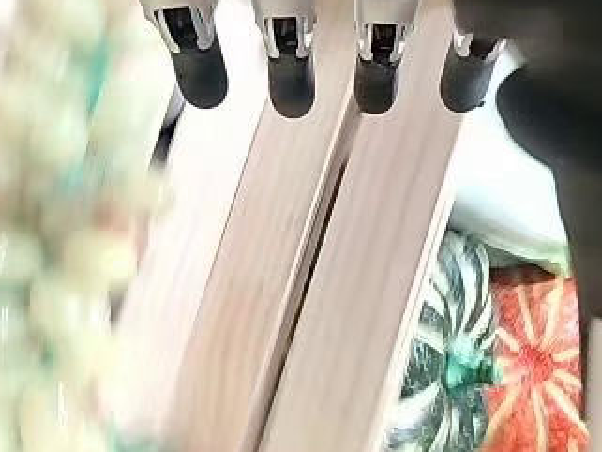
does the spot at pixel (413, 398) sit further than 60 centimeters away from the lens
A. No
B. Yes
A
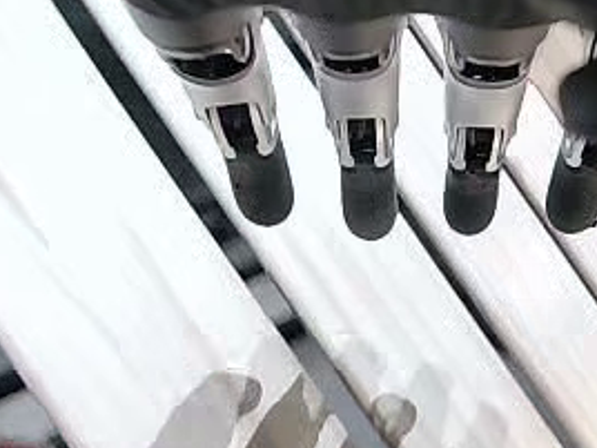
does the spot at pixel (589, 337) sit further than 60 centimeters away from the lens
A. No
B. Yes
A
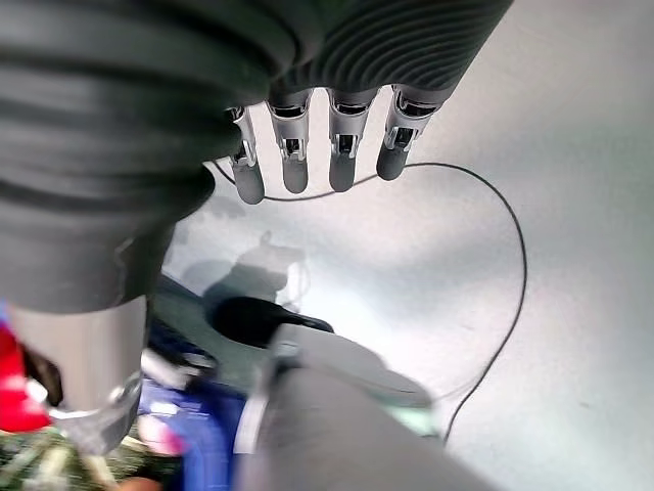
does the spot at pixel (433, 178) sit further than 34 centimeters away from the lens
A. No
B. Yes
B
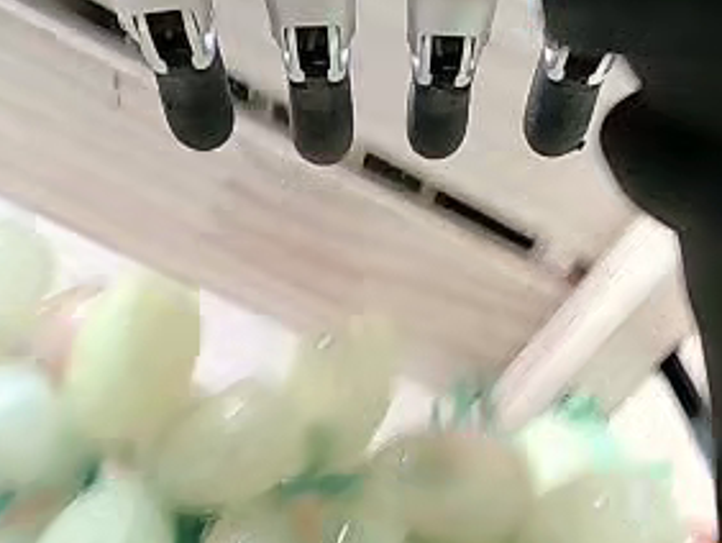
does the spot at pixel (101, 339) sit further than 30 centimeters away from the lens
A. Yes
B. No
B
